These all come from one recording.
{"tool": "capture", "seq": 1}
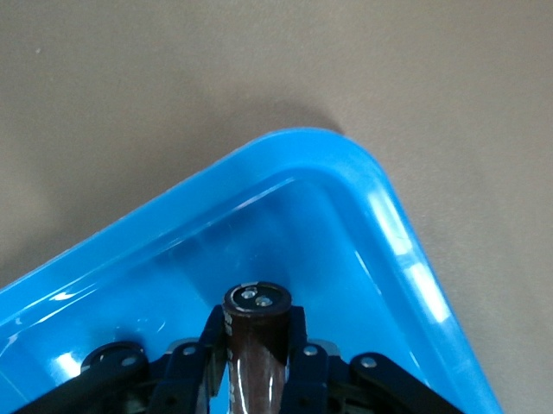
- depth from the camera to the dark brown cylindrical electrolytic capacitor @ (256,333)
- About 0.134 metres
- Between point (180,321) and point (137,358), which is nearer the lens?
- Point (137,358)
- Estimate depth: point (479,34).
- About 0.132 metres
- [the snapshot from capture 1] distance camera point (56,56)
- About 0.146 metres
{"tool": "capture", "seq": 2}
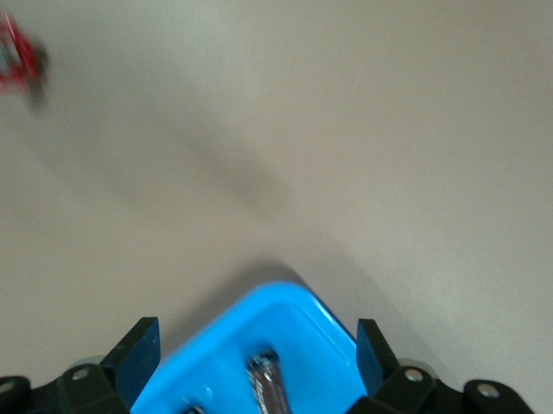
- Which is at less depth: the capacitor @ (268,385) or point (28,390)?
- Point (28,390)
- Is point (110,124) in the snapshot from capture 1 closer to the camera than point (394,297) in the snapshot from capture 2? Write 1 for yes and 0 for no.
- 1
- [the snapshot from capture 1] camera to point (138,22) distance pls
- About 0.140 metres
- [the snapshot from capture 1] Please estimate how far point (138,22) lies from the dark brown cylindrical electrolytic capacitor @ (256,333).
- About 0.138 metres
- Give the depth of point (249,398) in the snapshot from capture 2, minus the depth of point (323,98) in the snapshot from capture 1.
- 0.158 metres
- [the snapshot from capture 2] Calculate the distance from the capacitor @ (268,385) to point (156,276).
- About 0.132 metres
